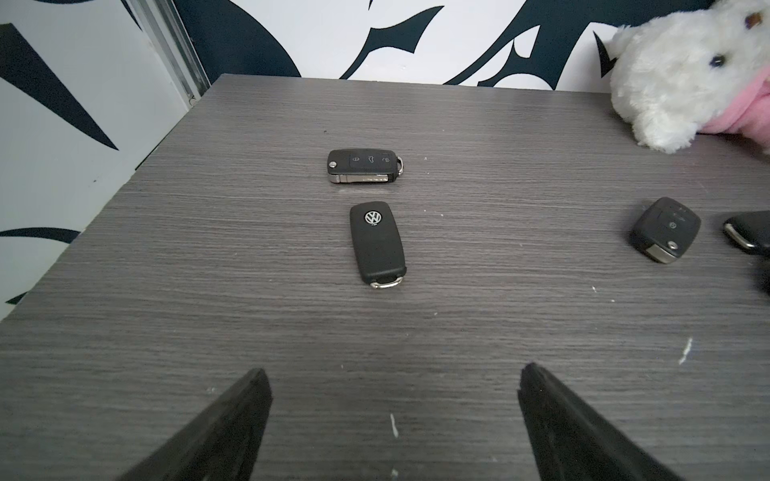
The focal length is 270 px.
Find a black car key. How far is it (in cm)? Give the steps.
Location: (378, 247)
Edges: (367, 202), (387, 287)
Apparent size = √((387 - 367)² + (287 - 202)²) = 87 px
Actual size ≈ 6.6 cm
Depth = focal length · actual size / apparent size = 270 · 6.6 / 87 = 20.5 cm
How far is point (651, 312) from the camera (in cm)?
18.5
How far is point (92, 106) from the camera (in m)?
0.289
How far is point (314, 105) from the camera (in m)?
0.347
